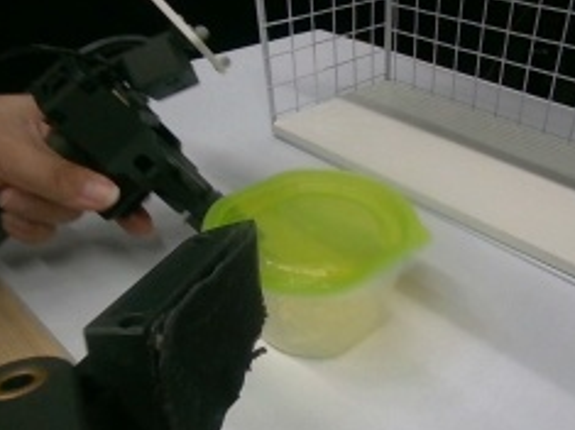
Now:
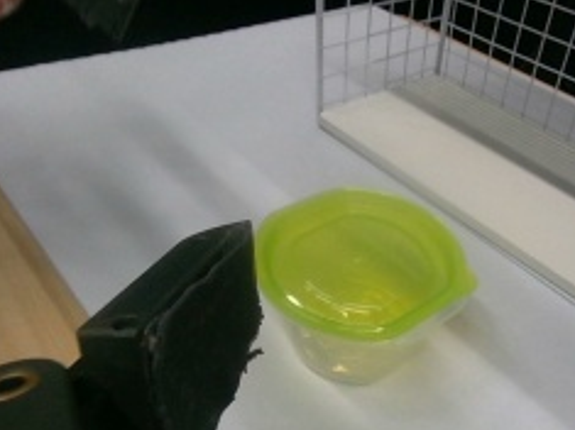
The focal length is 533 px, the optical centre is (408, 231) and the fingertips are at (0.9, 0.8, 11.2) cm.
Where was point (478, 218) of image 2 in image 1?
[435, 197]
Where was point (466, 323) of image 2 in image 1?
[430, 292]
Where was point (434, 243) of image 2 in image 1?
[388, 210]
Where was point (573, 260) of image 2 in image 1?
[532, 224]
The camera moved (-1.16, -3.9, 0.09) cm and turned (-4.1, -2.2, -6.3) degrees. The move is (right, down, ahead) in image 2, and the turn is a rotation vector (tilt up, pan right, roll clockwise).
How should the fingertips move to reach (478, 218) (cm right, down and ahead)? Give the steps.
In image 1: (435, 197)
Lens distortion: small
With the camera's turn undone = (435, 197) rotated by (4.1, 2.2, 6.3) degrees = (462, 163)
Disparity in y = 163 - 218 = -55 px
Pixels from centre = 163 - 231 = -68 px
Depth = (focal length · move down - pixels from centre · move ahead) / disparity = (533 · (-3.9) - (-68) · 0.09) / (-55) = (-2078.7 - (-6.12)) / (-55) = -2072.58 / (-55) = 37.7 cm
Right of the camera = (x - centre x) · depth / focal length = (478 - 408) · 37.7 / 533 = 5.0 cm
Down from the camera = (y - centre y) · depth / focal length = (218 - 231) · 37.7 / 533 = -0.9 cm
Offset = (right, down, depth) - fingertips = (5.0, -0.9, 37.7) - (0.9, 0.8, 11.2) = (4.1, -1.7, 26.5) cm
Would the fingertips close on that exact spot? no
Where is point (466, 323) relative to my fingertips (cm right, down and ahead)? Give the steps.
In image 1: (430, 292)
Lens distortion: small
With the camera's turn undone = (430, 292) rotated by (4.1, 2.2, 6.3) degrees = (446, 257)
Disparity in y = 257 - 323 = -66 px
Pixels from centre = 257 - 231 = 26 px
Depth = (focal length · move down - pixels from centre · move ahead) / disparity = (533 · (-3.9) - 26 · 0.09) / (-66) = (-2078.7 - 2.34) / (-66) = -2081.04 / (-66) = 31.5 cm
Right of the camera = (x - centre x) · depth / focal length = (466 - 408) · 31.5 / 533 = 3.4 cm
Down from the camera = (y - centre y) · depth / focal length = (323 - 231) · 31.5 / 533 = 5.4 cm
Offset = (right, down, depth) - fingertips = (3.4, 5.4, 31.5) - (0.9, 0.8, 11.2) = (2.5, 4.6, 20.3) cm
Would the fingertips close on that exact spot? no
